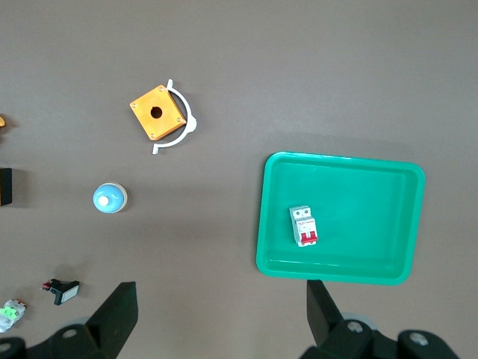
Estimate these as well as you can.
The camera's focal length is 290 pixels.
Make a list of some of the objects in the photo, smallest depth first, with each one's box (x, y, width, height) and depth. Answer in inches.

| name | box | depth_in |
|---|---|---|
| orange plastic part | [130, 85, 56, 56] | 21.1 |
| white circuit breaker | [289, 205, 29, 42] | 21.9 |
| blue round button | [93, 183, 35, 30] | 22.6 |
| white curved plastic part | [152, 79, 44, 76] | 22.9 |
| black box | [0, 168, 12, 38] | 23.1 |
| green plastic tray | [256, 152, 169, 133] | 24.4 |

